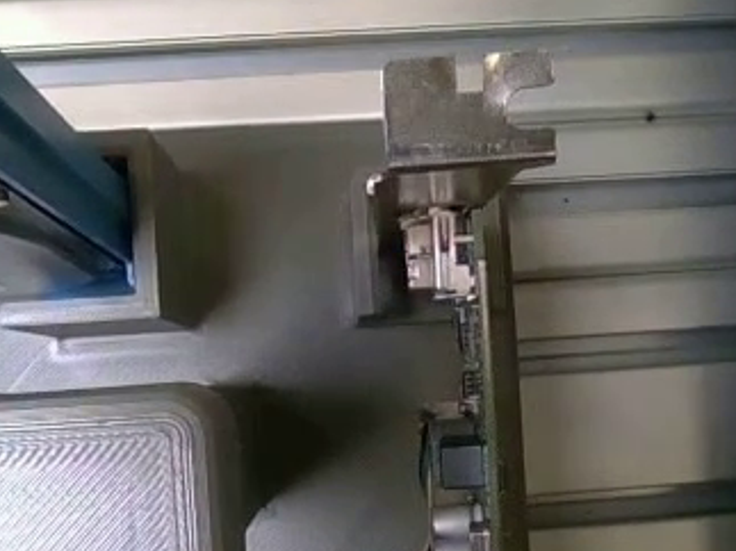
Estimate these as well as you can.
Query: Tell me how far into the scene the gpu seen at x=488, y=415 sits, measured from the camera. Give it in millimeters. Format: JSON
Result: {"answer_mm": 146}
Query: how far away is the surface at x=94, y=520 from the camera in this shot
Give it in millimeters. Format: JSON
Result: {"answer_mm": 75}
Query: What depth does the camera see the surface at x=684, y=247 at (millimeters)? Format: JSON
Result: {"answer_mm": 229}
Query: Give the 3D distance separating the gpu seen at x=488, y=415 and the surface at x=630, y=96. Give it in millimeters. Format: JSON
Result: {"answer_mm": 121}
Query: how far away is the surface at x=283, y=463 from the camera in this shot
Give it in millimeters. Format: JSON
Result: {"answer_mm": 213}
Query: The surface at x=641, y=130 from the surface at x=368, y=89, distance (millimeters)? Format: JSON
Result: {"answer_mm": 70}
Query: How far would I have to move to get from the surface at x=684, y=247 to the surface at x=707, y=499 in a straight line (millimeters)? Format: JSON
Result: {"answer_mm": 65}
